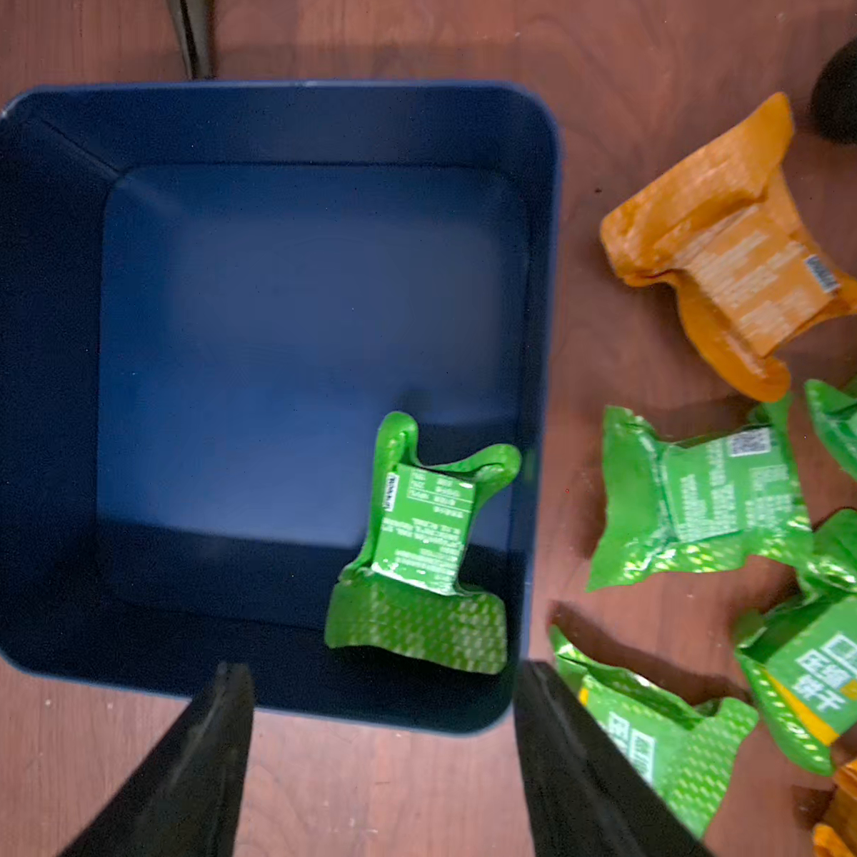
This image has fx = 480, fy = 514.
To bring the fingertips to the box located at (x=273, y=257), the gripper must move five centimetres left, five centimetres up and fifteen centimetres forward.
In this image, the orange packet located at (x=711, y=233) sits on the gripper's right.
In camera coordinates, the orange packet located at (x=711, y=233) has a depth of seventeen centimetres.
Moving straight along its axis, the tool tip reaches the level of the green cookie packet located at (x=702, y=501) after eight centimetres.
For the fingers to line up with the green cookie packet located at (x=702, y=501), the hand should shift eleven centimetres right.
